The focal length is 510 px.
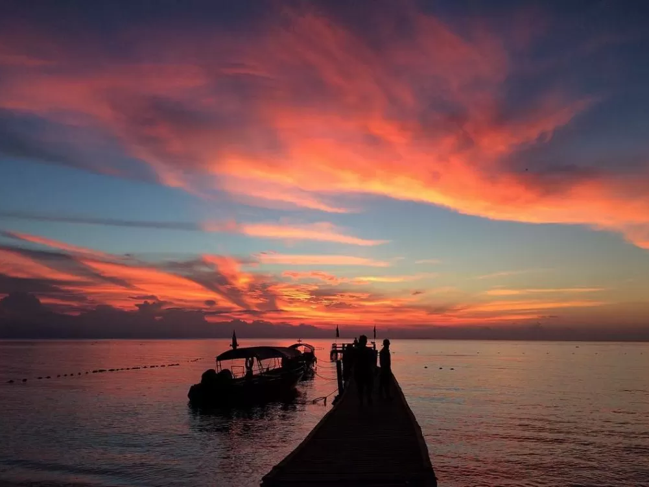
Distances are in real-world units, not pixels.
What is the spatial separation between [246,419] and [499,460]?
1776 cm

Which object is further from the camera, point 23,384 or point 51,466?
point 23,384

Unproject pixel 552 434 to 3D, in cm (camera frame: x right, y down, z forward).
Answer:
(1354, 1134, 3031)

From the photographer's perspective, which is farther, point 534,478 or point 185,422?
point 185,422

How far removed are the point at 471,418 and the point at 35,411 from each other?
32.5 metres

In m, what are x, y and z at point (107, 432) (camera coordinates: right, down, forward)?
(-12.94, 11.27, 30.55)

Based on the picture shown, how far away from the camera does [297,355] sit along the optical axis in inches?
2638

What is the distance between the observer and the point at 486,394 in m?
50.9

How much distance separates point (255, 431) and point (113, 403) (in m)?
19.1

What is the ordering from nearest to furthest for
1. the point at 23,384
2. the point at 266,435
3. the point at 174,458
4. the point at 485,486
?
the point at 485,486 < the point at 174,458 < the point at 266,435 < the point at 23,384

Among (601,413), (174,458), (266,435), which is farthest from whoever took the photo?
(601,413)

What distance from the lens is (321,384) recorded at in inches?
2527

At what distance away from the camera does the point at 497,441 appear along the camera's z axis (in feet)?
90.3

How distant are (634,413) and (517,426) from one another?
14.0 metres

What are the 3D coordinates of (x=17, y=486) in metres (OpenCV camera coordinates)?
(-11.52, 9.11, 19.23)

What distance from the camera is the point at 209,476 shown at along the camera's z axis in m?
20.8

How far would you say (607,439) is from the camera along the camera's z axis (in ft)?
95.8

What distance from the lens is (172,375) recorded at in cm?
7721

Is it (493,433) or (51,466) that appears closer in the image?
(51,466)

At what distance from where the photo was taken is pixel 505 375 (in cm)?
7948

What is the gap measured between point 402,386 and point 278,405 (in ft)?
68.5

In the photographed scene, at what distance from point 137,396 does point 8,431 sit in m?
18.0

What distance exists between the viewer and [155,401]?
45148mm
